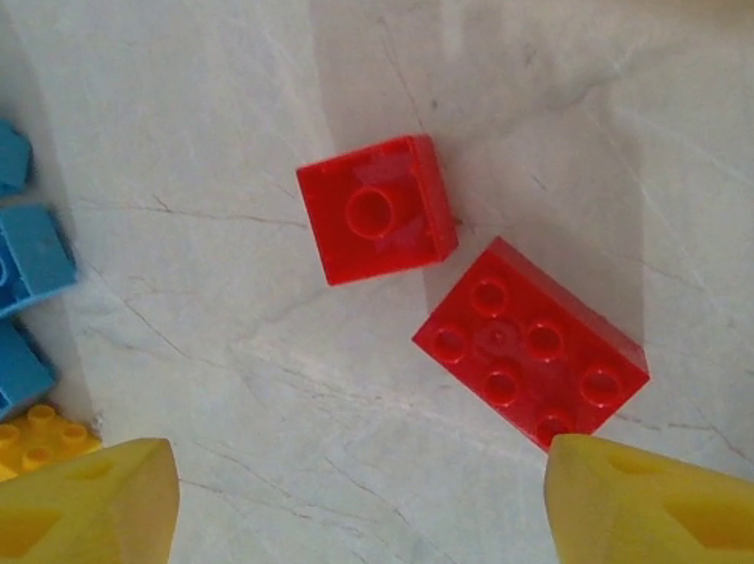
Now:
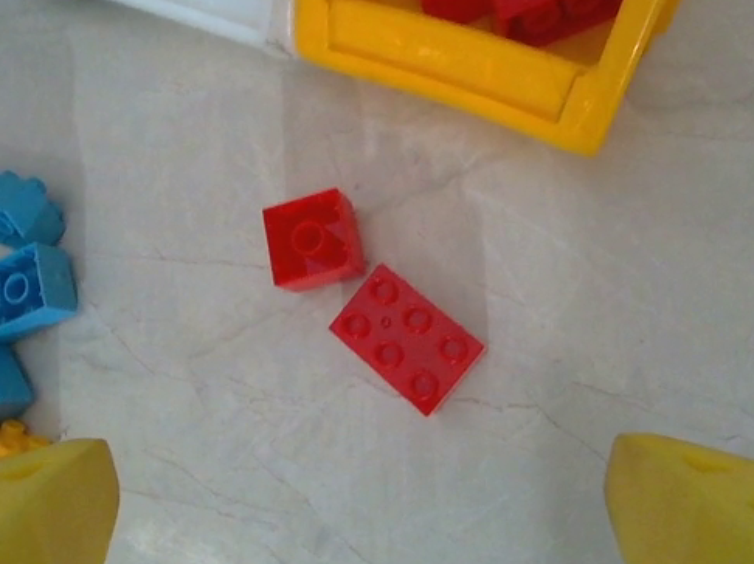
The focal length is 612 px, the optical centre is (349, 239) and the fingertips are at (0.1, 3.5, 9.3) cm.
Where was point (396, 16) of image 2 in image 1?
out of view
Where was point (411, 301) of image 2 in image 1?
[534, 311]
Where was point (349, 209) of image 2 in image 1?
[430, 160]
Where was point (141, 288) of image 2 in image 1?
[151, 250]
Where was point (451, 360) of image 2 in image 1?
[597, 397]
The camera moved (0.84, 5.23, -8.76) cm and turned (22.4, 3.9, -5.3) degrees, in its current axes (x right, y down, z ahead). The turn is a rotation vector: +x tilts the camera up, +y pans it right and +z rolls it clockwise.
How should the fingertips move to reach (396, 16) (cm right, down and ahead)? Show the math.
In image 1: out of view, so can't triangulate
Depth by eye ≈ 21.3 cm
Right of the camera = (x − centre x) × depth ÷ focal length = (396 − 349) × 21.3 ÷ 612 = 1.6 cm
Down from the camera = (y − centre y) × depth ÷ focal length = (16 − 239) × 21.3 ÷ 612 = -7.8 cm
From the fingertips = (right, down, depth) − fingertips = (1.6, -7.8, 21.3) − (0.1, 3.5, 9.3) = (1.5, -11.3, 12.0) cm
If I closed now, would that point be between the fingertips? no
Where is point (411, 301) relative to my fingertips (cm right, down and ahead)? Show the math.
In image 1: (534, 311)
Lens distortion: small
Corrected for the turn = (534, 311) rotated by (-22.4, -3.9, 5.3) degrees = (491, 593)
Disparity in y = 593 − 301 = 292 px
Pixels from centre = 593 − 239 = 354 px
Depth = (focal length × move down − pixels from centre × move ahead) ÷ disparity = (612 × 5.23 − 354 × (-8.76)) ÷ 292 = (3200.76 − (-3101.04)) ÷ 292 = 6301.8 ÷ 292 = 21.6 cm
Right of the camera = (x − centre x) × depth ÷ focal length = (411 − 349) × 21.6 ÷ 612 = 2.2 cm
Down from the camera = (y − centre y) × depth ÷ focal length = (301 − 239) × 21.6 ÷ 612 = 2.2 cm
From the fingertips = (right, down, depth) − fingertips = (2.2, 2.2, 21.6) − (0.1, 3.5, 9.3) = (2.1, -1.3, 12.3) cm
If I closed now, would that point be between the fingertips? no
